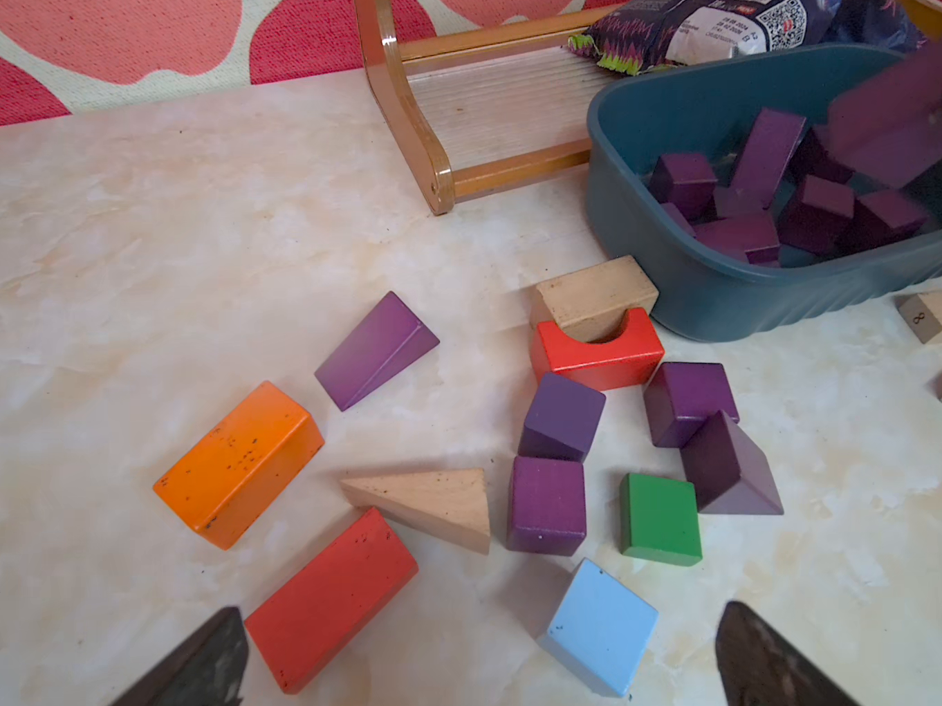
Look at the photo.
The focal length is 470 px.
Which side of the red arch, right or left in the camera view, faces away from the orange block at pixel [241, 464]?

right

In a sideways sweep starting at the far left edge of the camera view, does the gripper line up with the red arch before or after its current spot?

after

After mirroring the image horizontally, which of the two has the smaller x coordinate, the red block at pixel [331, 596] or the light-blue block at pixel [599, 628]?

the light-blue block

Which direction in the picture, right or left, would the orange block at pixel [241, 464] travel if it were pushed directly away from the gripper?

left

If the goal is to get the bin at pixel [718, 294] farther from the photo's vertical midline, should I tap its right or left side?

left

